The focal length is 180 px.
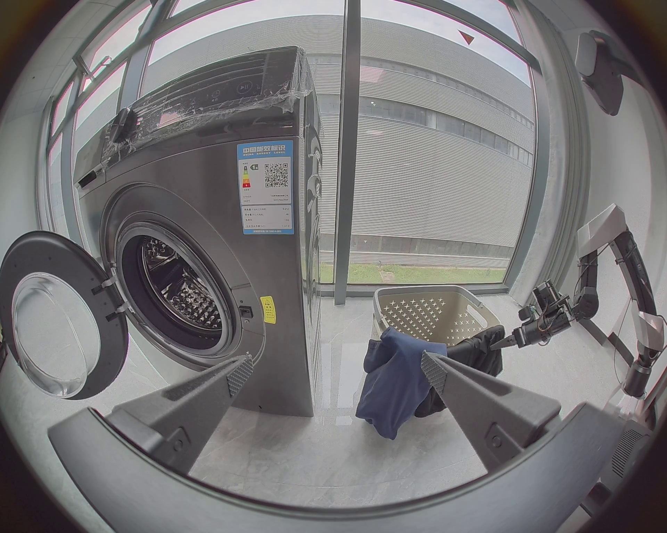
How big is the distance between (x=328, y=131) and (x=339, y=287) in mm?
804

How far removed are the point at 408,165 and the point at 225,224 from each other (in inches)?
37.85

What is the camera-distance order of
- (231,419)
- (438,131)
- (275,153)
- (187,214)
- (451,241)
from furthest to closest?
1. (451,241)
2. (438,131)
3. (231,419)
4. (187,214)
5. (275,153)

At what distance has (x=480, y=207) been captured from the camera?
0.944 m

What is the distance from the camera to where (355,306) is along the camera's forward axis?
104.8 centimetres

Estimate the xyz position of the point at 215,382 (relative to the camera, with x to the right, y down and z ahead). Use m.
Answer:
(-0.051, 0.051, 0.061)

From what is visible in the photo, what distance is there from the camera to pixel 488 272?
3.897 ft

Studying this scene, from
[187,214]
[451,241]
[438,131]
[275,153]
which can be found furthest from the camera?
[451,241]

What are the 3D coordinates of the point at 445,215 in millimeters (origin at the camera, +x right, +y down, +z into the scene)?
(687, -310, 974)

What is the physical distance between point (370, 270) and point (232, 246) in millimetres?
983

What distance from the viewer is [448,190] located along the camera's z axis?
0.899m

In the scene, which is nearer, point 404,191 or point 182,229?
point 182,229

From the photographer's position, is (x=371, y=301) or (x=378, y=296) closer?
(x=378, y=296)

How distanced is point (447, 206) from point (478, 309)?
0.700m

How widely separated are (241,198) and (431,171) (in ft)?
3.367

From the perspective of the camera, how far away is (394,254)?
3.581 feet

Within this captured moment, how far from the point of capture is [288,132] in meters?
0.165

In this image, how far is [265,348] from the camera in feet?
1.013

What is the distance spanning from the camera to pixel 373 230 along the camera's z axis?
40.03 inches

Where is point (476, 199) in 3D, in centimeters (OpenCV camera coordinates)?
(91.1, -42.3, 91.9)

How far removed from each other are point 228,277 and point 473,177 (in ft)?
4.279

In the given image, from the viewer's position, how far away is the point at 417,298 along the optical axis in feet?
1.977
